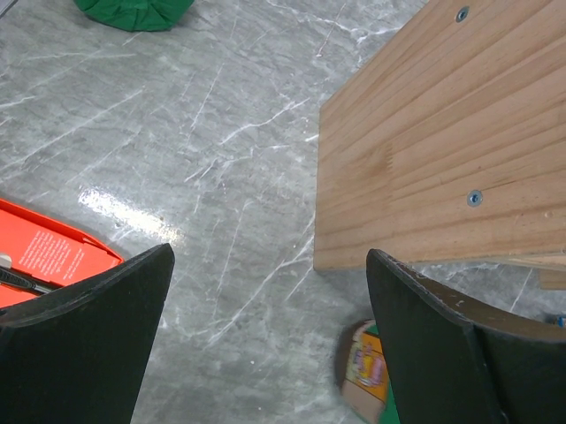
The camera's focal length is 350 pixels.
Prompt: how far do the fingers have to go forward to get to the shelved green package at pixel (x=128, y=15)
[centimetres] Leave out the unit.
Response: 27.9

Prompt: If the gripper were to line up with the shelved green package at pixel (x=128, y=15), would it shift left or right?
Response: left

